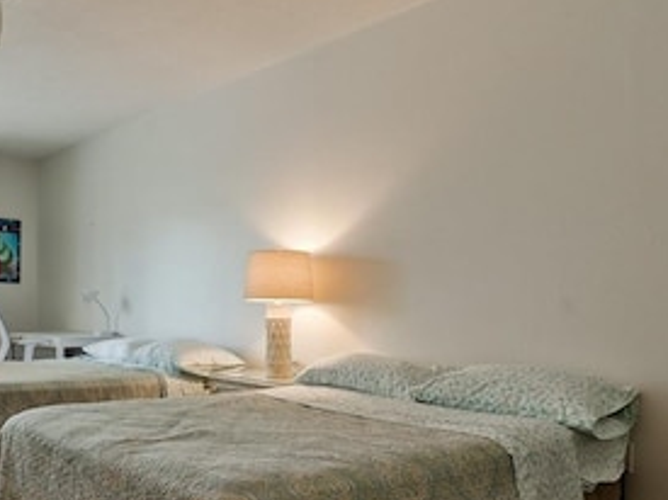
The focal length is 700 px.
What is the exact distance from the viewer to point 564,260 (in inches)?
115

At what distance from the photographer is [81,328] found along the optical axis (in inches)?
223

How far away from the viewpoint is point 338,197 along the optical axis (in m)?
3.70

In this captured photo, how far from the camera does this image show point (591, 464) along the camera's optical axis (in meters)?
2.42

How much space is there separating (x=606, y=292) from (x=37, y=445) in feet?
6.84

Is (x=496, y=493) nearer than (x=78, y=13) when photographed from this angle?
Yes

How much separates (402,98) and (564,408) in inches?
65.6

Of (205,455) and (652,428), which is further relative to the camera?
(652,428)

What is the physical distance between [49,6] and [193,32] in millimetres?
743

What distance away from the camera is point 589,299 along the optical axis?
112 inches

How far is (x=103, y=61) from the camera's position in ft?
12.8

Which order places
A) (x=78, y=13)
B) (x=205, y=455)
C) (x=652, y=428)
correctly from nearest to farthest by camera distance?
(x=205, y=455) → (x=652, y=428) → (x=78, y=13)

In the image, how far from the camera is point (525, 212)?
3050 mm

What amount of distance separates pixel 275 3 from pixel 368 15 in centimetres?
47

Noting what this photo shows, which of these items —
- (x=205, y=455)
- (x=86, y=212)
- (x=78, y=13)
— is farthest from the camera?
(x=86, y=212)

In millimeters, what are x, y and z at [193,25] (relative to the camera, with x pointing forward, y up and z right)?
(3478, 1105, -711)

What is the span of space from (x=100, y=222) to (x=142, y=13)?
2.57 metres

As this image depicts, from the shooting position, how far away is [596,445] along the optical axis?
2466mm

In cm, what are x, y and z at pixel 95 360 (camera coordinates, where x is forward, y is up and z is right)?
(436, -72, -157)

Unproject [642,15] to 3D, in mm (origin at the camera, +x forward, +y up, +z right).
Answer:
(2831, 804, 1030)

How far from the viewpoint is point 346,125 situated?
12.1 feet

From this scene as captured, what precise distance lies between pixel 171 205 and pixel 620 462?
323cm

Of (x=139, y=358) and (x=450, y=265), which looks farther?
(x=139, y=358)
